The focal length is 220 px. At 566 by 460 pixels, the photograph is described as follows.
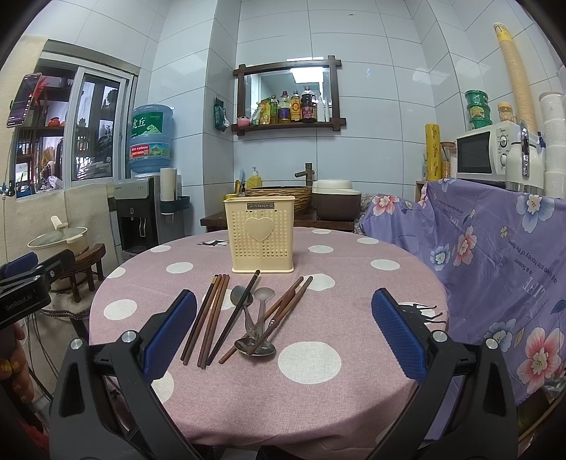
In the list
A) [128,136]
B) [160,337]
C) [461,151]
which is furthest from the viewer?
[128,136]

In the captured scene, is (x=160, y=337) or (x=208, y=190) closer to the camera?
(x=160, y=337)

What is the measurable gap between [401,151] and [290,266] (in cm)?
127.5

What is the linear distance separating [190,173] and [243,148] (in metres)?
0.481

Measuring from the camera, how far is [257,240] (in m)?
0.442

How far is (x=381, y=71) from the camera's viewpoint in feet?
3.735

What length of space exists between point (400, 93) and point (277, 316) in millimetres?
1610

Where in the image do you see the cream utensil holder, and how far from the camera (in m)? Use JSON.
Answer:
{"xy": [260, 234], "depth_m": 0.438}

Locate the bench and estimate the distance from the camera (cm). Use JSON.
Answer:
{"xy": [318, 396], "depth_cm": 16.3}

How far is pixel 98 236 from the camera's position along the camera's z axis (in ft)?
2.886

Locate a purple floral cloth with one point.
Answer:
[495,248]

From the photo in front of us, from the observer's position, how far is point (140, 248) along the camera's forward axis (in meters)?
1.037

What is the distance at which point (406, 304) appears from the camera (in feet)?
0.991

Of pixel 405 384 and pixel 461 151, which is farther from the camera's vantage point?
pixel 461 151

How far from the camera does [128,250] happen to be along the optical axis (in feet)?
3.402

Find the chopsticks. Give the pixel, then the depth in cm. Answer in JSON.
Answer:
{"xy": [214, 319], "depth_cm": 28.7}

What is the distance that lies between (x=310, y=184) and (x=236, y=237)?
3.328 ft

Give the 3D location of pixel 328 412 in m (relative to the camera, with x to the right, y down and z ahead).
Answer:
(0.041, 0.168, 0.143)

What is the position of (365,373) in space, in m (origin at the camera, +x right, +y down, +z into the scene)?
(0.089, 0.157, 0.185)

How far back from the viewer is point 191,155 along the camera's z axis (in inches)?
44.57

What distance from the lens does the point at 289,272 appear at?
45.9cm
